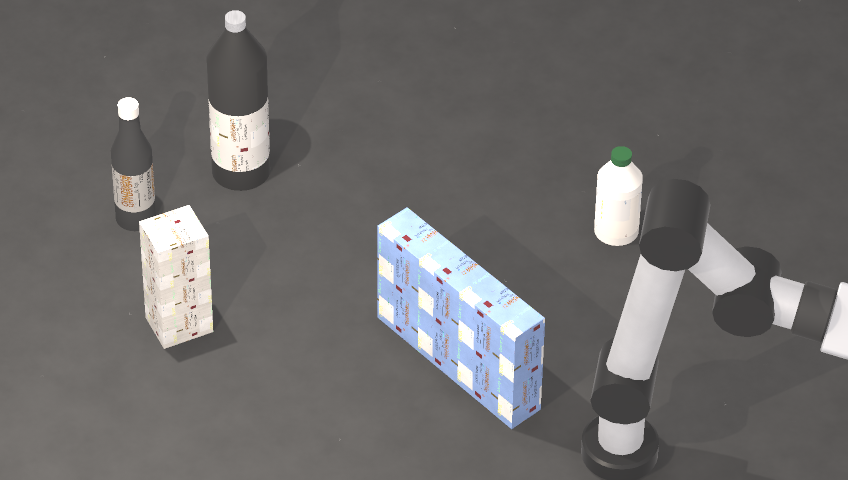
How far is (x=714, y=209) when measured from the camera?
5.354m

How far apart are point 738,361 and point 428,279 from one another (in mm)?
476

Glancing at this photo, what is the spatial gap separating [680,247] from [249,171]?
0.930 meters

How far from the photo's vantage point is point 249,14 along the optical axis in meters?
5.644

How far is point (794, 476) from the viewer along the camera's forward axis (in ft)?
16.378

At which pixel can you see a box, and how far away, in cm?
(460, 317), 500.1 cm

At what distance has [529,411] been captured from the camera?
5053 mm

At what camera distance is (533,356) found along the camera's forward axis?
497.3cm

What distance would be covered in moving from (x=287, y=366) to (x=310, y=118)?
51.1 cm

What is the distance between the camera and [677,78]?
555.1 centimetres

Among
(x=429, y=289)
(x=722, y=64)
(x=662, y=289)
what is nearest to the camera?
(x=662, y=289)

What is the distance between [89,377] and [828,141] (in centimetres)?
119.7

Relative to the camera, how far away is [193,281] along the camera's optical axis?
507.8cm

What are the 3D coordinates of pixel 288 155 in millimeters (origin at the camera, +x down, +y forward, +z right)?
(-128, 5425, -205)

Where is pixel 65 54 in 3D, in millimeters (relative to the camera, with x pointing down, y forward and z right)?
(-288, 5576, -557)

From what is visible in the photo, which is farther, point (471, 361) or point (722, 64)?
point (722, 64)

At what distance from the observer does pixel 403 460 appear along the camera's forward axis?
5.006 metres

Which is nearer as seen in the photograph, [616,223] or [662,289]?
[662,289]
